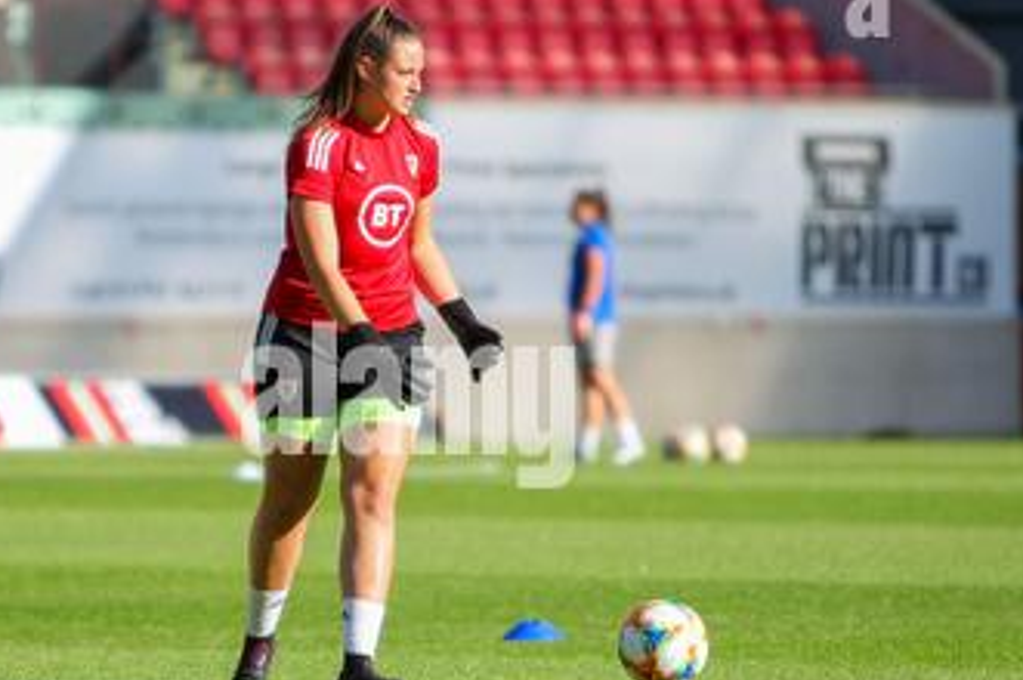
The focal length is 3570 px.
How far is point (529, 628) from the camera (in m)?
14.355
